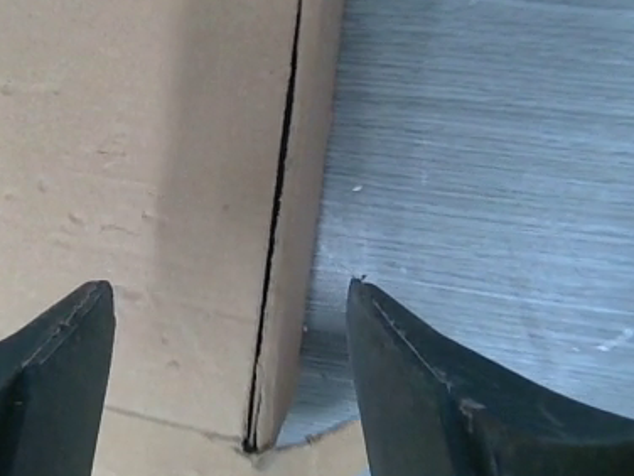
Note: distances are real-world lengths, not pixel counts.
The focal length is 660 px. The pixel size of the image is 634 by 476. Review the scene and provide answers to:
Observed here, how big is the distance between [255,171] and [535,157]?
100mm

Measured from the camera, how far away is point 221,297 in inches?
7.39

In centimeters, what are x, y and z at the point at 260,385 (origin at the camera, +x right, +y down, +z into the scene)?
(-1.7, 4.3, 19.5)

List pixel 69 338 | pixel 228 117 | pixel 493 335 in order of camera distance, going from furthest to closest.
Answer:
1. pixel 493 335
2. pixel 228 117
3. pixel 69 338

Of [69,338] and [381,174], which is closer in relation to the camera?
[69,338]

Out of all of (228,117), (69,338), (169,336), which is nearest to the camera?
(69,338)

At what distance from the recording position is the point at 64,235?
0.188 meters

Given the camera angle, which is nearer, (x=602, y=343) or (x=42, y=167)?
(x=42, y=167)

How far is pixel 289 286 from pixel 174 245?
0.037 m

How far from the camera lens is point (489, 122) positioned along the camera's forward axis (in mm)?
223

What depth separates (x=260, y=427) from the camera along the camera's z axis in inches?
7.84

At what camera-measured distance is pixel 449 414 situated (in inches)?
3.20

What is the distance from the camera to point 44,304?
196 mm

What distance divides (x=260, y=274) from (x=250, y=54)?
0.195 ft

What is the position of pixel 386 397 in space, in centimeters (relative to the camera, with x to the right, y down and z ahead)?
(1.1, 2.6, 11.2)

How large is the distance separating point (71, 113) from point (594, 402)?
0.202 m

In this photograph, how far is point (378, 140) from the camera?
229mm

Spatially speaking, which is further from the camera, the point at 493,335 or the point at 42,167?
the point at 493,335

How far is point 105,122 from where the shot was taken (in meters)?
0.177

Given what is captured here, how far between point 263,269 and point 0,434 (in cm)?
11.0

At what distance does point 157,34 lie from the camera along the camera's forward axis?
16.9cm

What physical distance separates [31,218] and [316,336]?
11.5cm

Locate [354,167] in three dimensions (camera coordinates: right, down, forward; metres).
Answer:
(0.013, -0.024, 0.232)
